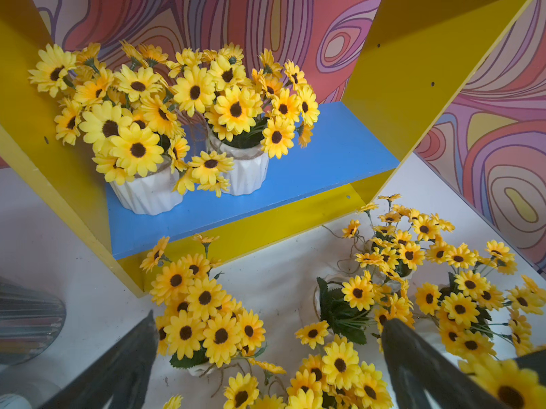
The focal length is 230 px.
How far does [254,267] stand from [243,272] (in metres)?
0.02

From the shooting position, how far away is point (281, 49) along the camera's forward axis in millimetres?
592

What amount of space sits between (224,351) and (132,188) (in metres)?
0.19

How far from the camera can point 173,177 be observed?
270mm

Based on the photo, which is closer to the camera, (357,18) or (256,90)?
(256,90)

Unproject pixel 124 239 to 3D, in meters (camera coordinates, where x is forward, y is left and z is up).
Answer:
(0.272, 0.179, -0.040)

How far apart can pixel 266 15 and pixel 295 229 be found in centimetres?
46.0

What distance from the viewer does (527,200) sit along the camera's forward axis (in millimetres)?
581

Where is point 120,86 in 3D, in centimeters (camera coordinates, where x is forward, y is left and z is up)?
(17.8, 12.1, 8.8)

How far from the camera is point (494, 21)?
286 millimetres

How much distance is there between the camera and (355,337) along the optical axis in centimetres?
30.8

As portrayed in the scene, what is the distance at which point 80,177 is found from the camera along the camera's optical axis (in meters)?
0.23

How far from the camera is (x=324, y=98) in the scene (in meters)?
0.78

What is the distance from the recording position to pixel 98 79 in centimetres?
18.8

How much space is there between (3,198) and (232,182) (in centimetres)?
46.7

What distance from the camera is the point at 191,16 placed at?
45.4cm

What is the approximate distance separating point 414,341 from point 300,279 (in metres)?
0.37

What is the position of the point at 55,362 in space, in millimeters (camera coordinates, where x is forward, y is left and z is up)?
(309, 298, -202)

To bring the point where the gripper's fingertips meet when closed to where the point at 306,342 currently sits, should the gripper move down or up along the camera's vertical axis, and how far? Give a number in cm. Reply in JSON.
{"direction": "down", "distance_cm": 9.0}

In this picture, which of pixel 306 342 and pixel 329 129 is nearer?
pixel 306 342

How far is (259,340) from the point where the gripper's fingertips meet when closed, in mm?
180

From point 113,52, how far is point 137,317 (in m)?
0.46

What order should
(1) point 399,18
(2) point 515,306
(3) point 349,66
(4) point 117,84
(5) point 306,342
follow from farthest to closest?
1. (3) point 349,66
2. (1) point 399,18
3. (2) point 515,306
4. (5) point 306,342
5. (4) point 117,84

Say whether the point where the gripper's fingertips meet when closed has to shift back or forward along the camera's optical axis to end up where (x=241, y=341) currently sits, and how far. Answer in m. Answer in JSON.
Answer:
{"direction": "forward", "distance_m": 0.144}

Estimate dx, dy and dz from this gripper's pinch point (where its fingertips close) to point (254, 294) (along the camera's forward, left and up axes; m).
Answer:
(0.311, 0.031, -0.100)

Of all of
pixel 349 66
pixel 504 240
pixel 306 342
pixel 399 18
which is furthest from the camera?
pixel 349 66

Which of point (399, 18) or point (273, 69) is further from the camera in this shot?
point (399, 18)
